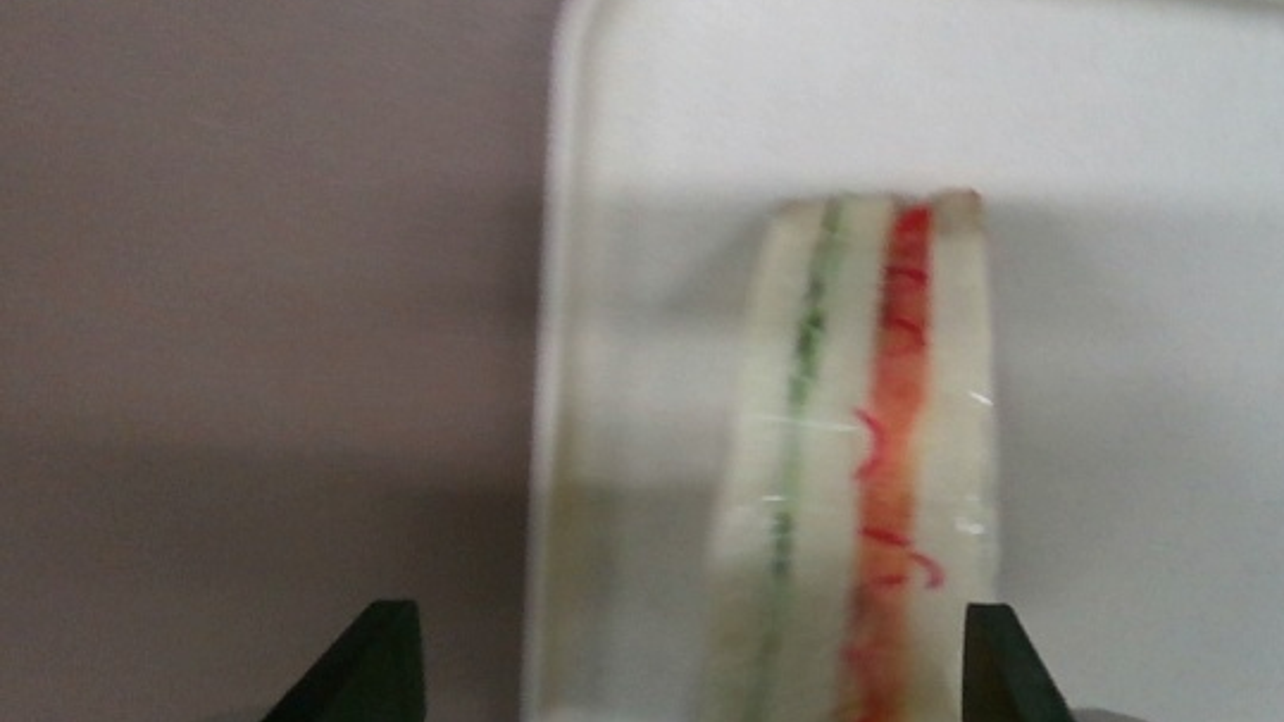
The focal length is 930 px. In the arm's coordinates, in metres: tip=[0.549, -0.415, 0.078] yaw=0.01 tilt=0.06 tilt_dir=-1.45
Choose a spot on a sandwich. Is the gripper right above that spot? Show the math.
Sandwich: at (856, 573)
Where the gripper would land: (701, 604)
Gap right in the image ≈ 0.028 m
Gap up in the image ≈ 0.006 m
Image right, in the arm's axes = (cos(yaw), sin(yaw)) = (cos(0.01), sin(0.01)) = (1.000, 0.010)
Image up, in the arm's axes = (-sin(yaw), cos(yaw)) = (-0.010, 1.000)
Move = gap right × image right + gap up × image up = 0.028 × (1.000, 0.010) + 0.006 × (-0.010, 1.000) = (0.028, 0.006) m
Goal = tip + move = (0.549, -0.415) + (0.028, 0.006) = (0.577, -0.409) m
Distance to move = √(0.028² + 0.006²) = 0.029 m
Lined up (within 0.02 m)? 0.029 ≥ 0.02, so no
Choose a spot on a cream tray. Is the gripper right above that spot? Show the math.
Cream tray: at (1239, 213)
Where the gripper would land: (701, 604)
Gap right in the image ≈ 0.127 m
Gap up in the image ≈ 0.062 m
Image right, in the arm's axes = (cos(yaw), sin(yaw)) = (cos(0.01), sin(0.01)) = (1.000, 0.010)
Image up, in the arm's axes = (-sin(yaw), cos(yaw)) = (-0.010, 1.000)
Move = gap right × image right + gap up × image up = 0.127 × (1.000, 0.010) + 0.062 × (-0.010, 1.000) = (0.126, 0.063) m
Goal = tip + move = (0.549, -0.415) + (0.126, 0.063) = (0.675, -0.352) m
Distance to move = √(0.126² + 0.063²) = 0.141 m
Lined up (within 0.02 m)? 0.141 ≥ 0.02, so no
